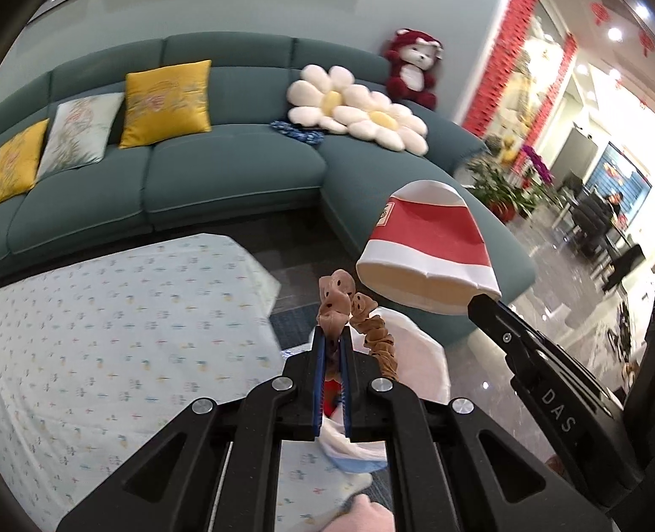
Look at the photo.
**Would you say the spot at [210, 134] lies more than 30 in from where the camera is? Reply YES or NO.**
YES

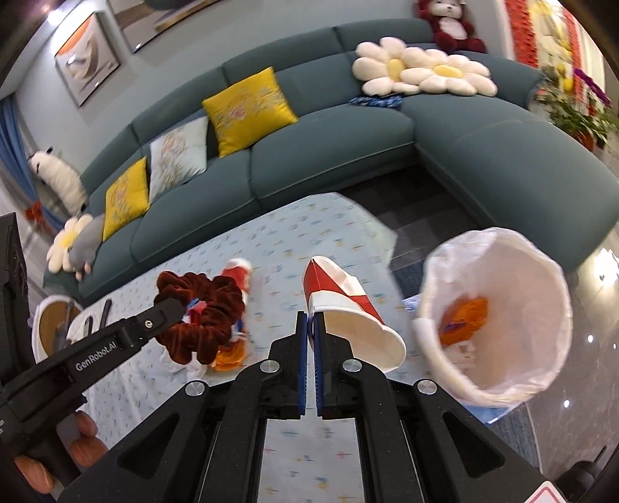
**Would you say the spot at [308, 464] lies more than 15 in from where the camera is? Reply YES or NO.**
NO

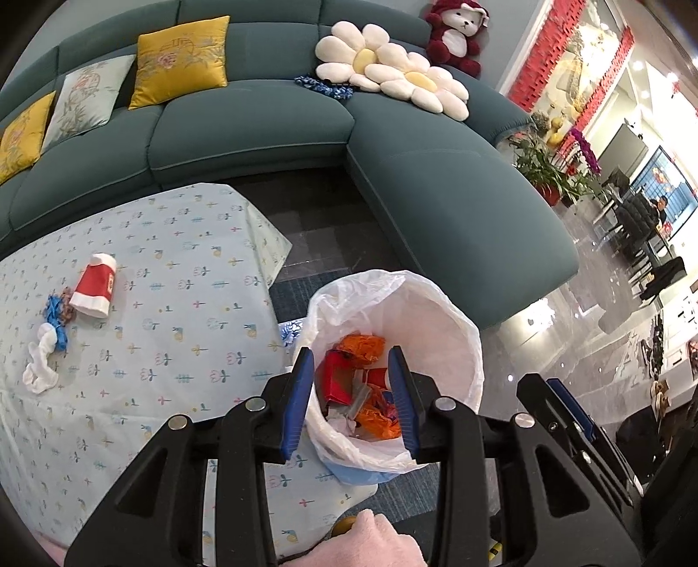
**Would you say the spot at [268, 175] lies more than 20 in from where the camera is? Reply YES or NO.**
YES

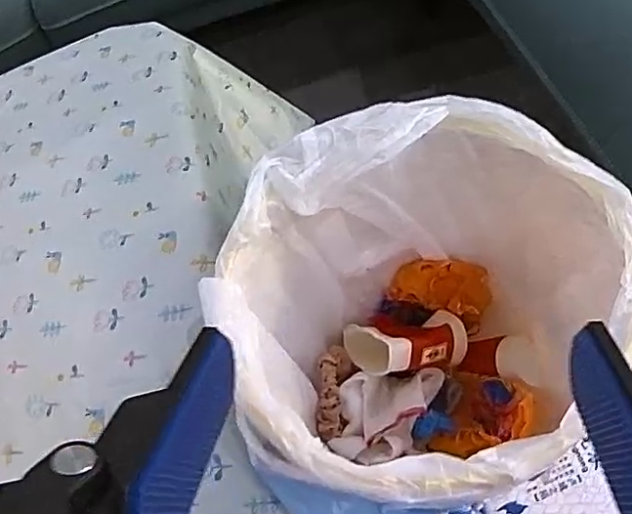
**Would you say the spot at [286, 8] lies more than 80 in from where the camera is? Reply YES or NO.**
NO

